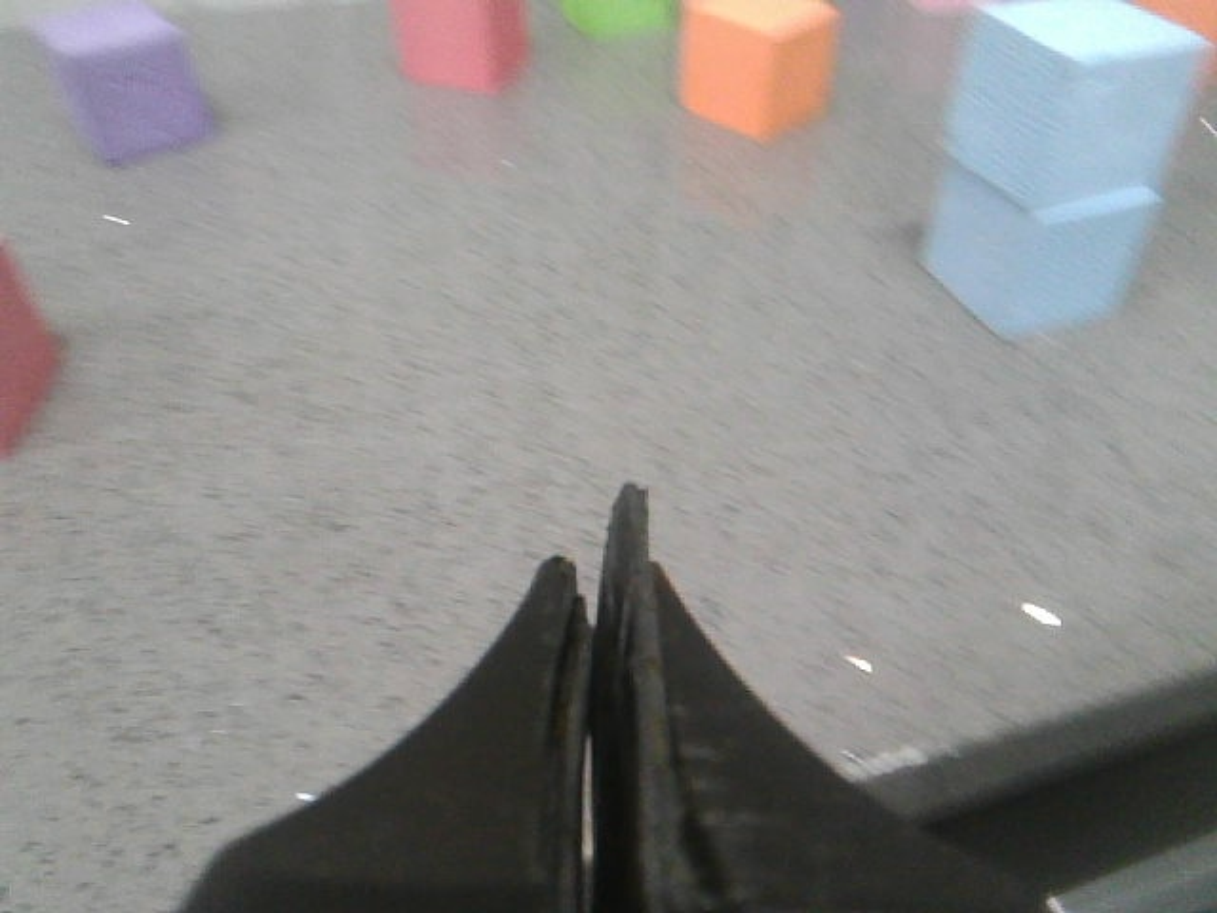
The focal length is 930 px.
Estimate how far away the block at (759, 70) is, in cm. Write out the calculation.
Physical span ≈ 8.7 cm
Endpoints: (681, 70), (831, 70)
Span in pixels = 831 - 681 = 150 px
Depth = focal length · physical span / span in pixels = 930 · 8.7 / 150 = 53.9 cm
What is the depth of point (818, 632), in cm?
29.2
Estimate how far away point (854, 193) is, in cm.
49.6
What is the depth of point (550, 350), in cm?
39.5
